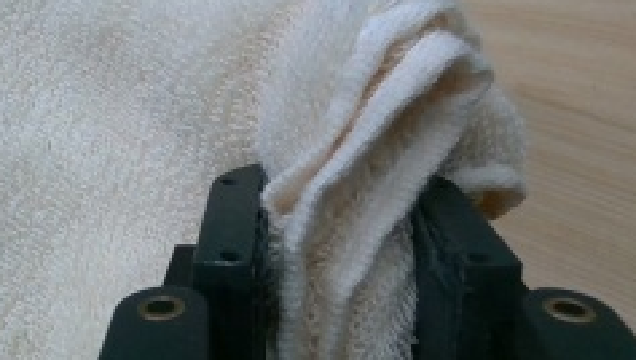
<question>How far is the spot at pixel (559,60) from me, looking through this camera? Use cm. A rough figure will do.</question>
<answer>25 cm</answer>
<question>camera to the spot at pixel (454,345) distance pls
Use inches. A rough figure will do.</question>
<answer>3 in</answer>
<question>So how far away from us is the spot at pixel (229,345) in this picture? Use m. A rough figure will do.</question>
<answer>0.07 m</answer>
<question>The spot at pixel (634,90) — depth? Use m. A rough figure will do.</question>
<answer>0.23 m</answer>
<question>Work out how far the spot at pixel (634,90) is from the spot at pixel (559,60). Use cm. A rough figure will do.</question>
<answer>3 cm</answer>
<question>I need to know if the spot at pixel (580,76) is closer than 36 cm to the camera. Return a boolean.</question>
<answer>True</answer>
